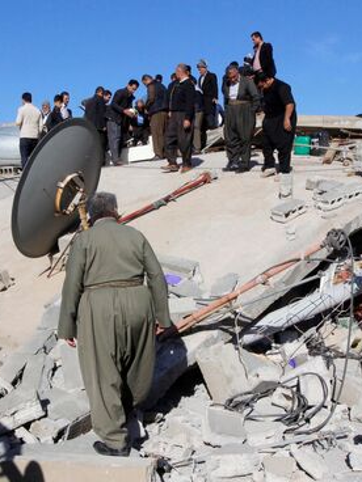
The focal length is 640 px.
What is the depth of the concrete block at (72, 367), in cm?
469.9
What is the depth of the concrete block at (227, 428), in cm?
427.0
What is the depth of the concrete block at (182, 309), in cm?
501.6
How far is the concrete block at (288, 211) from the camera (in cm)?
662.1
